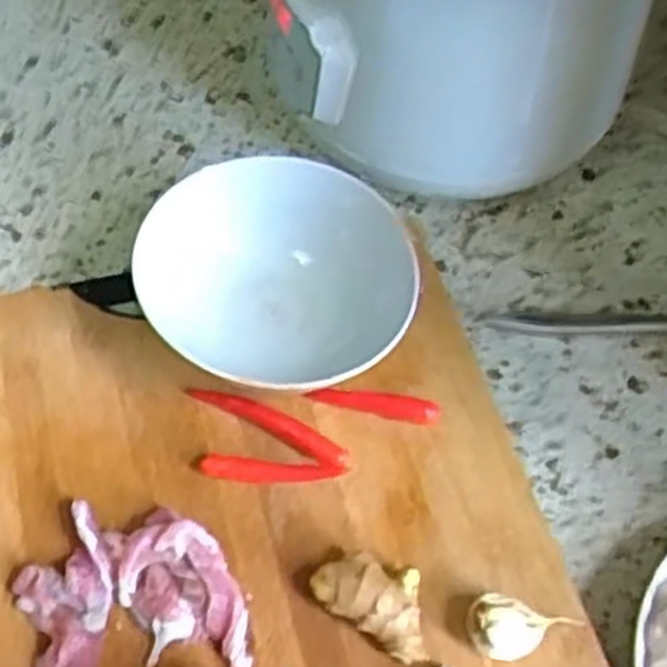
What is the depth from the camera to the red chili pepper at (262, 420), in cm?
47.0
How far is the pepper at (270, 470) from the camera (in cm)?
45.8
